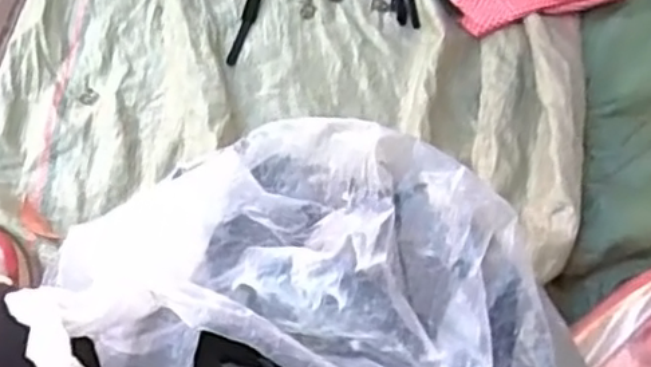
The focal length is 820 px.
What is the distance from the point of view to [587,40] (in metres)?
1.050

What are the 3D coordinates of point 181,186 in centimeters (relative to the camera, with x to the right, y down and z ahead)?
(-8.3, 0.2, 46.5)

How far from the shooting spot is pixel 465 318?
45.8 centimetres

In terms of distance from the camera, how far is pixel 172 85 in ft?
3.197

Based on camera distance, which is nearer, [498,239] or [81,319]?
[81,319]

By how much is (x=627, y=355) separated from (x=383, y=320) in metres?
0.437

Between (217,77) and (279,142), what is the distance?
469mm

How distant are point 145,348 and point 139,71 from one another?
1.963 feet

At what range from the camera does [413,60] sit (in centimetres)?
101.9

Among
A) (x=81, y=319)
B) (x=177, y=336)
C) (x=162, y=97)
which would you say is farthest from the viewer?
(x=162, y=97)

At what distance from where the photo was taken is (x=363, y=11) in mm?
1067

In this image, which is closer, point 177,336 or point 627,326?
point 177,336

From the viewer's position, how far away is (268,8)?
106.0 cm

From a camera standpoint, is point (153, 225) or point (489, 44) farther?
point (489, 44)

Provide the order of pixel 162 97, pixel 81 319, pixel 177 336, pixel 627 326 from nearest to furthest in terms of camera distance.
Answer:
pixel 81 319, pixel 177 336, pixel 627 326, pixel 162 97

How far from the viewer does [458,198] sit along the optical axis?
0.477 meters

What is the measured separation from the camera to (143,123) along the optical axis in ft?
3.118

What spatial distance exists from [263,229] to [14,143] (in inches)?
22.41

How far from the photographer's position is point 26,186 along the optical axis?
0.896 meters

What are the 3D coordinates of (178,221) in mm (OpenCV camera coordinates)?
(-83, 22, 460)

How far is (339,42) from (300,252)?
631 millimetres

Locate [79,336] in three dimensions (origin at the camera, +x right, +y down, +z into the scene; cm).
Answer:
(-12.5, 7.8, 40.7)
